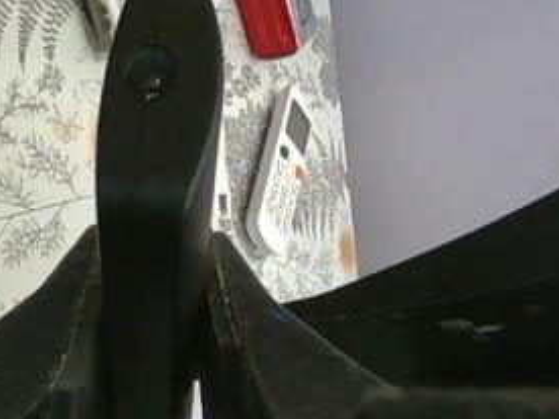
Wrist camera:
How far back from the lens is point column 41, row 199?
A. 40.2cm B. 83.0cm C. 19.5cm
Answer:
A.
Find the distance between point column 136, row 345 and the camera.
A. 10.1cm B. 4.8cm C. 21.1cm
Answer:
A.
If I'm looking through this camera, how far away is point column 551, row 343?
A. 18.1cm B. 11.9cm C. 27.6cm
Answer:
A.
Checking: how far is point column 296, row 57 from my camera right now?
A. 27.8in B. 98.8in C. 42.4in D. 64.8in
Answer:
A.
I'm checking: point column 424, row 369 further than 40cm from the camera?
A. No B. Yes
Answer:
A.
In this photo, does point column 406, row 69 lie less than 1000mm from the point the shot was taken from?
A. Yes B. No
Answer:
A.
